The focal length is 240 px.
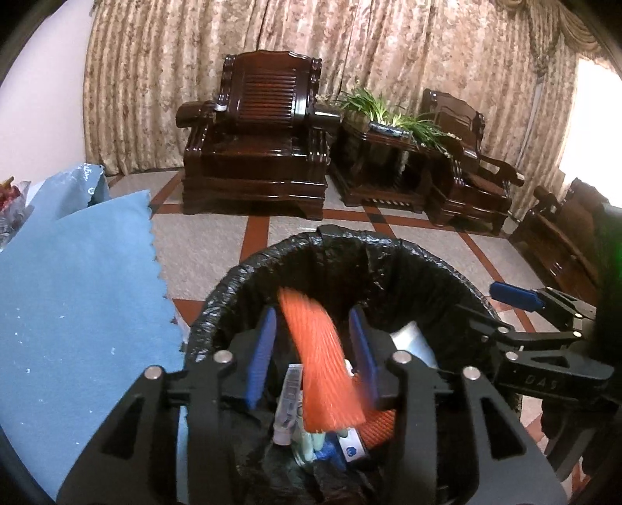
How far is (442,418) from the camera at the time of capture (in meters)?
0.062

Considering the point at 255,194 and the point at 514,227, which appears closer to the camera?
the point at 255,194

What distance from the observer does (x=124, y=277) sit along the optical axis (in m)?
0.231

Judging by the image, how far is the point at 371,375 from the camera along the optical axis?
0.244 feet

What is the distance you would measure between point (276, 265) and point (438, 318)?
9.30 inches

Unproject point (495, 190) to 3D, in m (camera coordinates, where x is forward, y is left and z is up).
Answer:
(1.405, -1.407, 0.497)

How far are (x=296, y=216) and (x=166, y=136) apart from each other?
1.457 m

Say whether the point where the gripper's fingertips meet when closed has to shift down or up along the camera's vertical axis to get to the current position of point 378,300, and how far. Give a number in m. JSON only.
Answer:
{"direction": "down", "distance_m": 0.030}

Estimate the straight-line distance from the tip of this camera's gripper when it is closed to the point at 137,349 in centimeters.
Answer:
18.0

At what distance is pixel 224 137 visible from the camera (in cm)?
135.6

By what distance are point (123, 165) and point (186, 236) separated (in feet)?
4.810

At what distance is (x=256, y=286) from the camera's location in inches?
9.40

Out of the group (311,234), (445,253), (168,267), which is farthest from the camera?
(445,253)

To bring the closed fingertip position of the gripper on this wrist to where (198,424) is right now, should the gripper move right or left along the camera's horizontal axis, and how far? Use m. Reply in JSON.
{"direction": "left", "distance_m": 0.030}

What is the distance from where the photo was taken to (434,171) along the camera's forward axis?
1.506 metres

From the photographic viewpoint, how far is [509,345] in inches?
3.42

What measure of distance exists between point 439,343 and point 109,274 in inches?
18.36

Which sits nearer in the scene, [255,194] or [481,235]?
[255,194]

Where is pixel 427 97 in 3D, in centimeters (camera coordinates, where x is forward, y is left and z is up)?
(153.2, -97.6, 134.2)

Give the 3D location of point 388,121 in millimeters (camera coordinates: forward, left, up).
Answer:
(1322, -490, 870)

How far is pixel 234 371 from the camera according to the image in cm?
7.3

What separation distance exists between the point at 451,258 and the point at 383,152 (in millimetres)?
1117

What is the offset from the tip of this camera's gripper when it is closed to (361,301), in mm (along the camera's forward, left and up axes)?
(196, -69, -30)

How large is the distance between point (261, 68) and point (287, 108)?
0.385 m

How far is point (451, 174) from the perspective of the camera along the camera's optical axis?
1.342 meters

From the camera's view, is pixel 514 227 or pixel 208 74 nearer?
pixel 208 74

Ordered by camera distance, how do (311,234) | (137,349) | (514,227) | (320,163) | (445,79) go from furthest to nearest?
(514,227) → (445,79) → (320,163) → (311,234) → (137,349)
